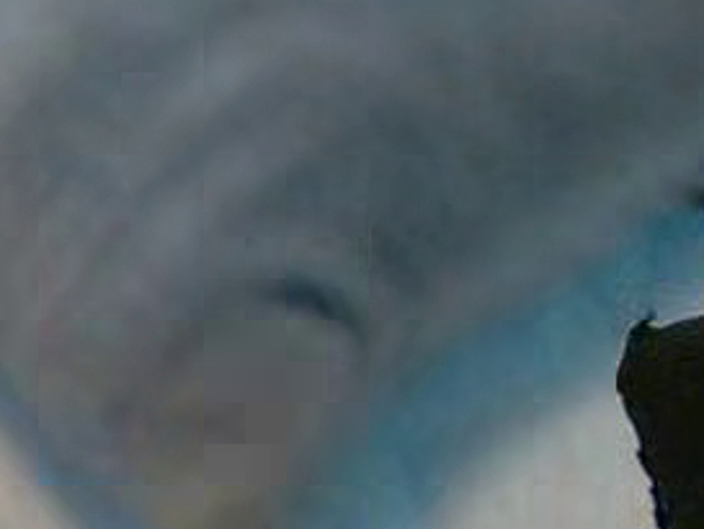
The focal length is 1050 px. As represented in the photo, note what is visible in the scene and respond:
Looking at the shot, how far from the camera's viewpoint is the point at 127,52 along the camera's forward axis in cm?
20.4

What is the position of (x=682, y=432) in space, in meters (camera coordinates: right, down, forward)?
(0.028, 0.015, 0.096)

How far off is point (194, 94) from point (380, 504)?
0.137 meters

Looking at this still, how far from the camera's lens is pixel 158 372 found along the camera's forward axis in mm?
192

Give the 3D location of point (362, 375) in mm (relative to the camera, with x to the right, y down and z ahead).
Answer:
(1, 22, 209)

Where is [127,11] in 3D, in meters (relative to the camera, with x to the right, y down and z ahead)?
(-0.045, -0.051, 0.207)

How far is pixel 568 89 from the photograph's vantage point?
0.235 m

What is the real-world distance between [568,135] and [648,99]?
2.7 cm

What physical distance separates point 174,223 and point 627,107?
0.376 ft

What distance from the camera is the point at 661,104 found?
0.258m

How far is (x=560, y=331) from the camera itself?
12.88 inches

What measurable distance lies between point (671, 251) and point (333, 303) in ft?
0.599

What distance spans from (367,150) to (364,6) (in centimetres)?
2.9

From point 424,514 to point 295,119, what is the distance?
0.132 metres

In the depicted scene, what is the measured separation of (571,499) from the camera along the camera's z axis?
29.2cm

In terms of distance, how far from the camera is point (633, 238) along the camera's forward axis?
0.352 meters

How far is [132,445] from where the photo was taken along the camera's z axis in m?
0.193

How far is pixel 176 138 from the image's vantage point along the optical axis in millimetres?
197

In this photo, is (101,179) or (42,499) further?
(42,499)

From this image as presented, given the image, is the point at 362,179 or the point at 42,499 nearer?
the point at 362,179

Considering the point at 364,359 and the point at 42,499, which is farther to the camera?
the point at 42,499
